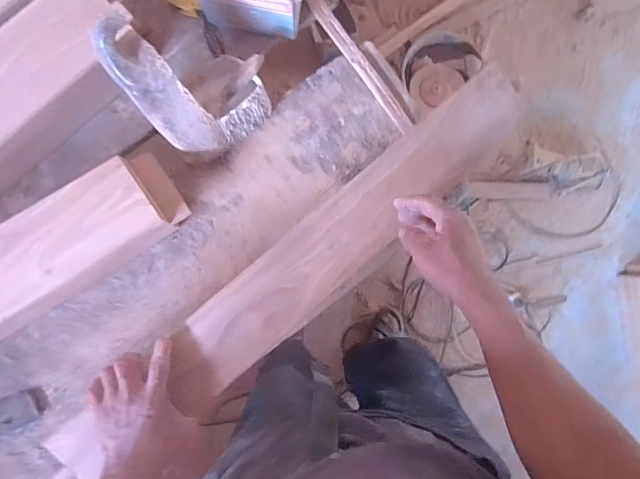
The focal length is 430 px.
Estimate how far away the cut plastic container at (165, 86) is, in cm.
54.6
